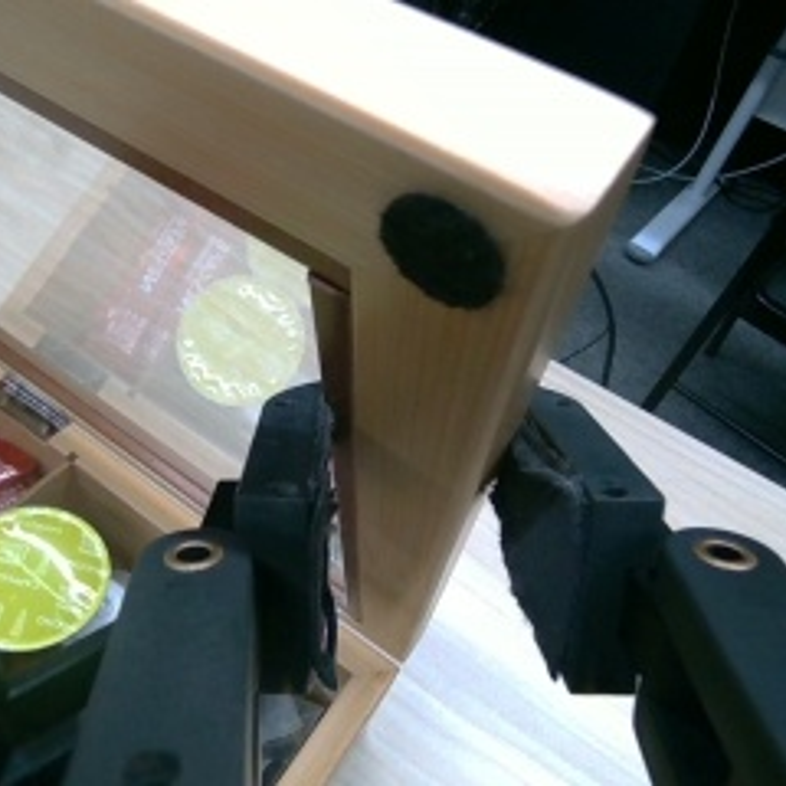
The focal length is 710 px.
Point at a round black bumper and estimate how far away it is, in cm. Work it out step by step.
Location: (443, 250)
Edge pixels: (393, 199), (492, 299)
Size in the image = √((492 − 393)² + (299 − 199)²) = 141 px
Real size ≈ 1.2 cm
Distance from the camera = focal length × real size ÷ size in the image = 710 × 1.2 ÷ 141 = 6.0 cm
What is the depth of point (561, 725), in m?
0.32
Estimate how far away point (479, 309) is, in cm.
6.5
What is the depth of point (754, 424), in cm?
136.6
